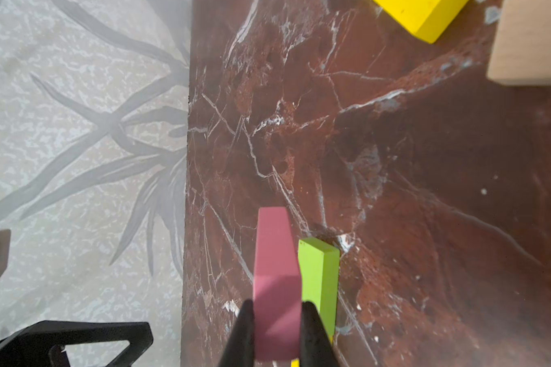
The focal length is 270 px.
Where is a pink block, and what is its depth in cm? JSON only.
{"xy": [278, 276], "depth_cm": 8.4}
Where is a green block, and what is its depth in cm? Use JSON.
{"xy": [319, 256], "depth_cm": 16.2}
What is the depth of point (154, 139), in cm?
50.1
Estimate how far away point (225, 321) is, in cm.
31.2
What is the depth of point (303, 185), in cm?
19.9
